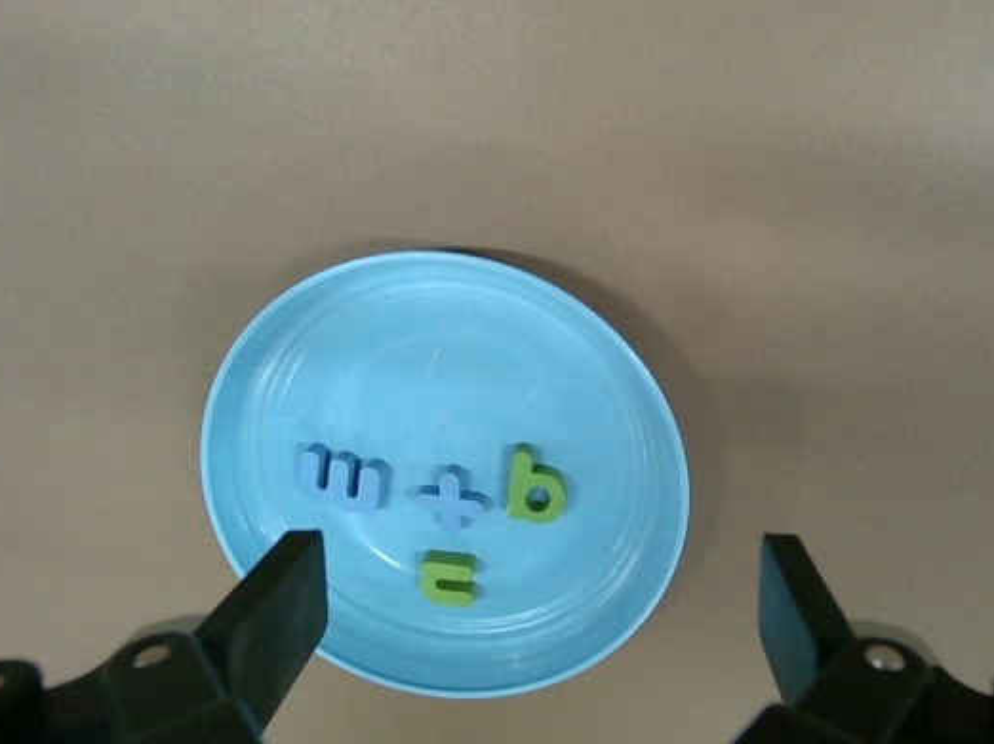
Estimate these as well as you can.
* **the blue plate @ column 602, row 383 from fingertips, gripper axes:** Right 1.6 centimetres; up 1.5 centimetres; forward 13.8 centimetres
